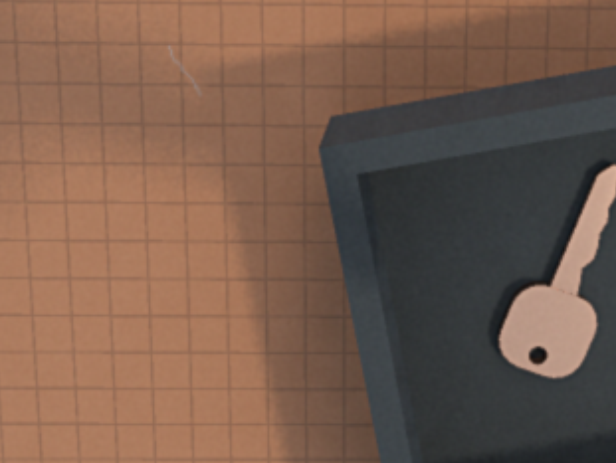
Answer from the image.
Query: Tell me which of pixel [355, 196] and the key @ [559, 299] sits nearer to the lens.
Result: pixel [355, 196]
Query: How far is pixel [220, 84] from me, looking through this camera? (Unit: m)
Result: 0.199m
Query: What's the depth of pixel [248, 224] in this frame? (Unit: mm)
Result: 206mm
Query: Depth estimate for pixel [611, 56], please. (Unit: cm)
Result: 19.1cm
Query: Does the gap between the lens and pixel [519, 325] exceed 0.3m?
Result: nope
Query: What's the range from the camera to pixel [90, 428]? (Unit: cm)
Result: 22.1cm
